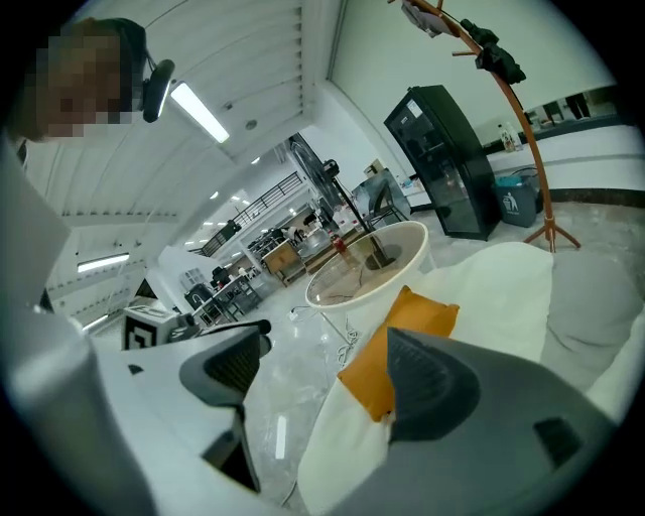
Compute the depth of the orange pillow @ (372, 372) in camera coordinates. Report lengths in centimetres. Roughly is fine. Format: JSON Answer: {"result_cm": 33}
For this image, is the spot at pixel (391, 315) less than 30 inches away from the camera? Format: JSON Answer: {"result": true}
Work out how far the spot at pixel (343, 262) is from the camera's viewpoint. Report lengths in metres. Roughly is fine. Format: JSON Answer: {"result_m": 0.83}
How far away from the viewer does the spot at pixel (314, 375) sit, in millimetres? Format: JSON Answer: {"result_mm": 751}
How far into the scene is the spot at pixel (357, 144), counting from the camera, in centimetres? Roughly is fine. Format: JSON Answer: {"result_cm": 214}
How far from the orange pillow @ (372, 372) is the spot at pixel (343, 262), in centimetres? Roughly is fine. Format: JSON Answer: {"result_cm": 57}
